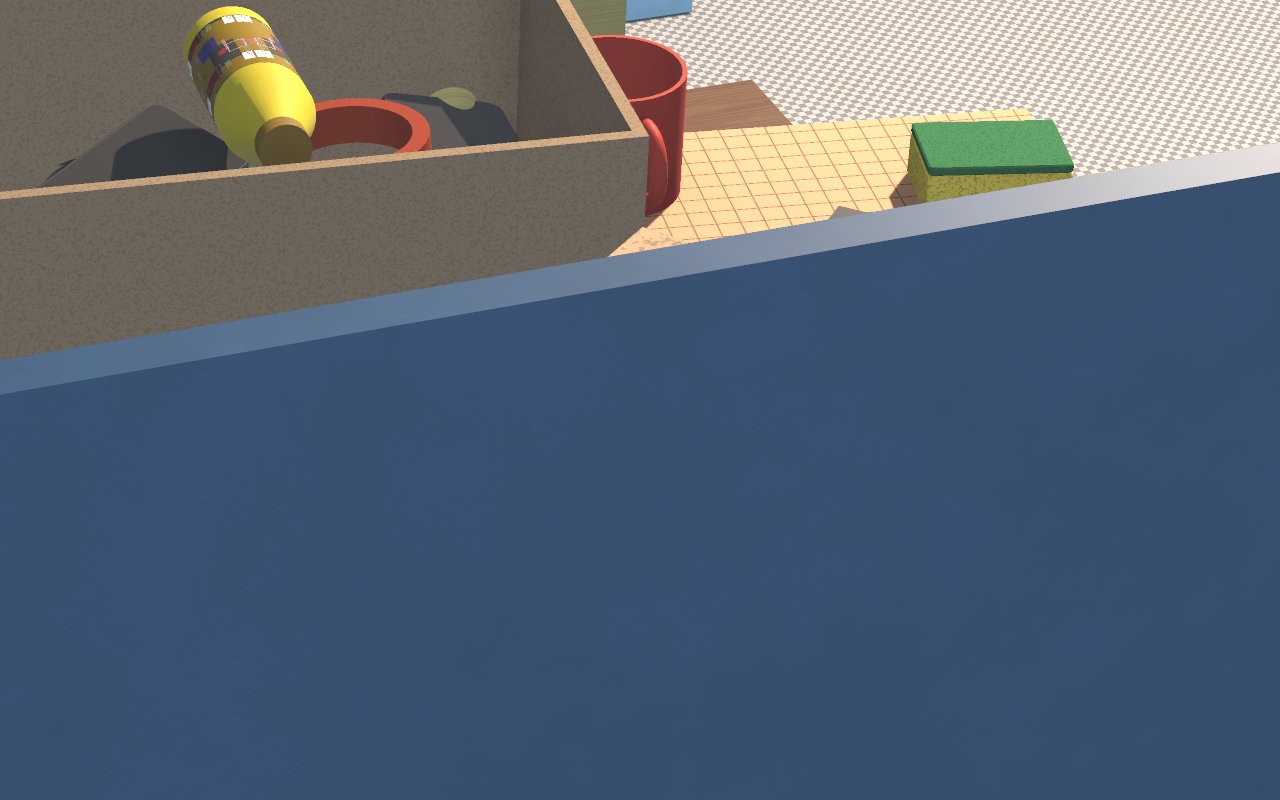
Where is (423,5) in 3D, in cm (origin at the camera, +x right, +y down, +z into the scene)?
(-13.3, -24.2, 218.9)

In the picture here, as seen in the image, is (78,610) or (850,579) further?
(850,579)

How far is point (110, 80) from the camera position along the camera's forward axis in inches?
84.90

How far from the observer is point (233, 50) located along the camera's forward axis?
6.660 feet

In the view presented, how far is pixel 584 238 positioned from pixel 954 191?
0.34 m

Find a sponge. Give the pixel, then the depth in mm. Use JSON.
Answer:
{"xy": [984, 157], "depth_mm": 2260}

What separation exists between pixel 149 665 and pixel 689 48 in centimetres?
287.9

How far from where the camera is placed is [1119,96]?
4.01 metres

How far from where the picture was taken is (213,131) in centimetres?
219.5

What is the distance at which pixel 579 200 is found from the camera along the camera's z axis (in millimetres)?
1995

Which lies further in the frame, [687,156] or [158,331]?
[687,156]

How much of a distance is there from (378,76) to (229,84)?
221mm

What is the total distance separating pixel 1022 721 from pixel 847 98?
2.60 m

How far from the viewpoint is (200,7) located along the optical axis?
2147 mm

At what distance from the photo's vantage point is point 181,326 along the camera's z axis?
1966mm

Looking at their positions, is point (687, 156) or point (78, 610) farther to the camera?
point (687, 156)

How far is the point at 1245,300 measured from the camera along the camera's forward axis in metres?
1.35

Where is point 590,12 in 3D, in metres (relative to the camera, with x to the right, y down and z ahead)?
(-0.037, -0.286, 2.631)
